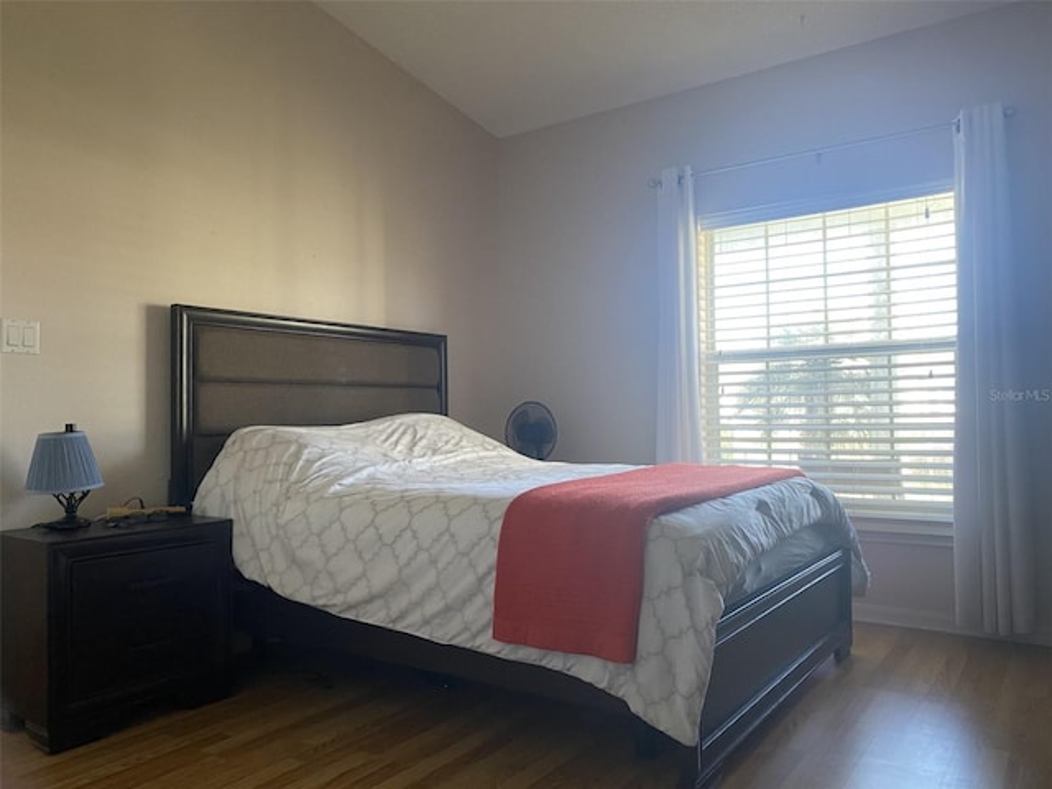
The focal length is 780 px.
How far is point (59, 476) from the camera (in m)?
2.46
